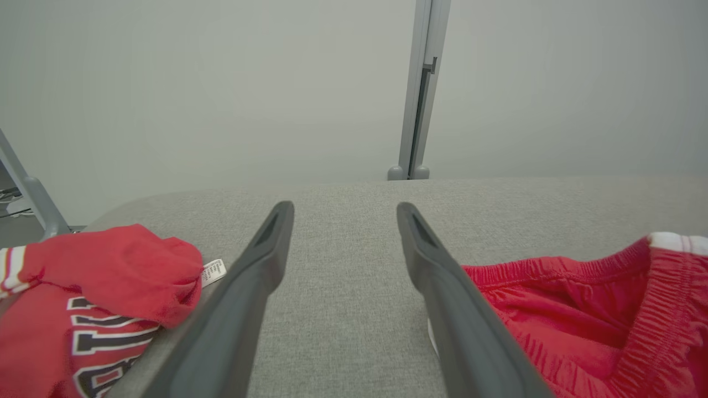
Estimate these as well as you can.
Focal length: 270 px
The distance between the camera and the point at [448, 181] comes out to 40.3 cm.
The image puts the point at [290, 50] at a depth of 54.8 cm.
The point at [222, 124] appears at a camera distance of 61.9 cm.
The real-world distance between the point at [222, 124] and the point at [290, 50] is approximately 23.0 cm.
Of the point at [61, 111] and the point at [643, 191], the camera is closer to the point at [643, 191].
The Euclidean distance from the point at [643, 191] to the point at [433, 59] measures 42.9 cm.
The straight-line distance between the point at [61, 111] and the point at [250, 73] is 44.9 cm.
